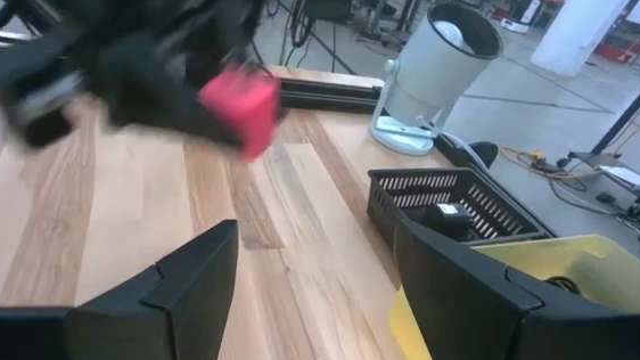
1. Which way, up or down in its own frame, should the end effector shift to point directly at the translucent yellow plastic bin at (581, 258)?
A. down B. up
A
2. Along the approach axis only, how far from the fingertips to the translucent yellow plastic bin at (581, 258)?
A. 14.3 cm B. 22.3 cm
B
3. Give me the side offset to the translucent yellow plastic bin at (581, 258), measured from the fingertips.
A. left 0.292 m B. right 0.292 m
B
